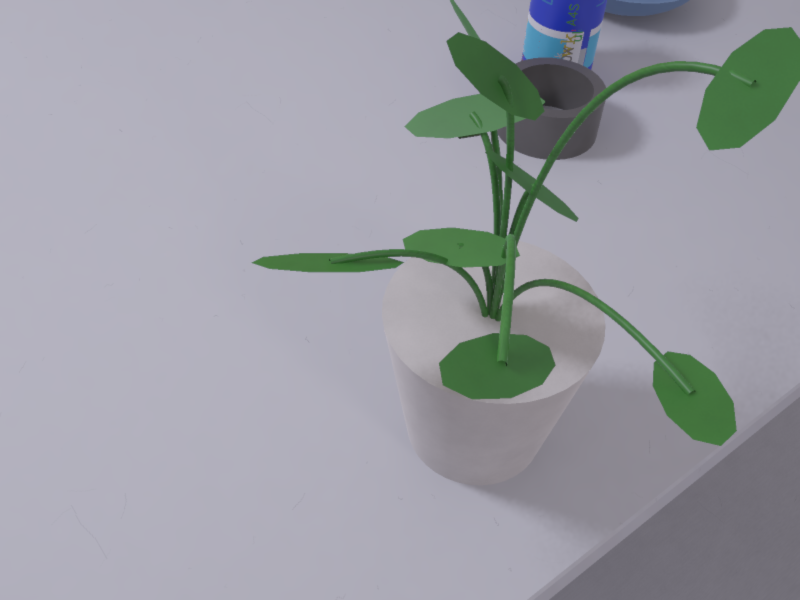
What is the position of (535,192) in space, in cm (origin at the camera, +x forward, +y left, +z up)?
(43.8, -6.8, 5.4)

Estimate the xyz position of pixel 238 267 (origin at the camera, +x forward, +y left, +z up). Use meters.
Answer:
(0.711, 0.132, 0.027)

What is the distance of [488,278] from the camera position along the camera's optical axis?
1.631 feet

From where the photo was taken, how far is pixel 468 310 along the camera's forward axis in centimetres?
52.4

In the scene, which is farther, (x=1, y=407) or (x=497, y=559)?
(x=1, y=407)

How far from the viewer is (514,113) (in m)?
0.42

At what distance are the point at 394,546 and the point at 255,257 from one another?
0.922 feet

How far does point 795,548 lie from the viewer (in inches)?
47.79

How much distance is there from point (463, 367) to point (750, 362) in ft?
1.46

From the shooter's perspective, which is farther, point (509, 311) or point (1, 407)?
point (1, 407)

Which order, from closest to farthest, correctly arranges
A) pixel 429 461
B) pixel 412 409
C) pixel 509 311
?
pixel 509 311
pixel 412 409
pixel 429 461

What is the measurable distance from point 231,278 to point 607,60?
0.50 meters

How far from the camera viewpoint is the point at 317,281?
70.3cm

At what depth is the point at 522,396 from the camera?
48.2 centimetres

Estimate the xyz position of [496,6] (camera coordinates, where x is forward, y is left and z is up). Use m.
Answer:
(1.011, -0.112, 0.342)

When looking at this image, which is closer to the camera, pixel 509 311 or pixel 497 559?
pixel 509 311

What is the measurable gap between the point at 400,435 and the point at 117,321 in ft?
0.79

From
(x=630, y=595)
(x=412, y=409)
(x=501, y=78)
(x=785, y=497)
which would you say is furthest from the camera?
(x=785, y=497)

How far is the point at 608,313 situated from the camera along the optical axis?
1.313 ft

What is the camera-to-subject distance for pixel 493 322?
1.701 ft

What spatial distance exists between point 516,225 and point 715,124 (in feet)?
0.57

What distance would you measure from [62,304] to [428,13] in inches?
21.53

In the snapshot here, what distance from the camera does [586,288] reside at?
540 millimetres
